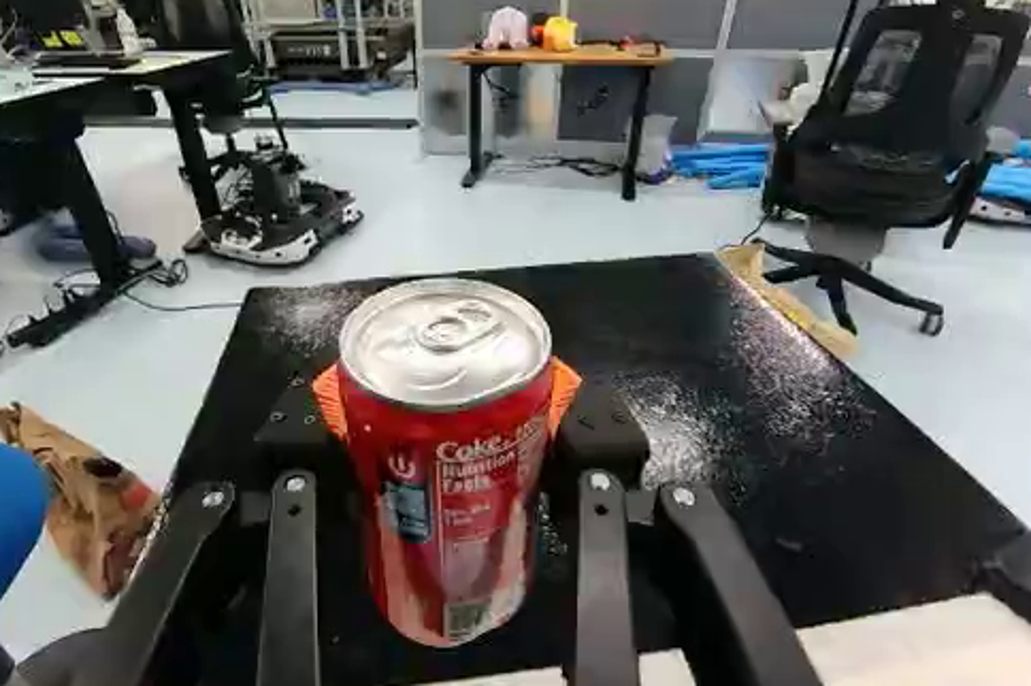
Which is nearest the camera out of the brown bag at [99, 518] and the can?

The can.

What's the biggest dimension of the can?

11.4 cm.

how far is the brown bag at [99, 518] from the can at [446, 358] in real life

111.3 cm.

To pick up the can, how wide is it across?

4.8 cm.

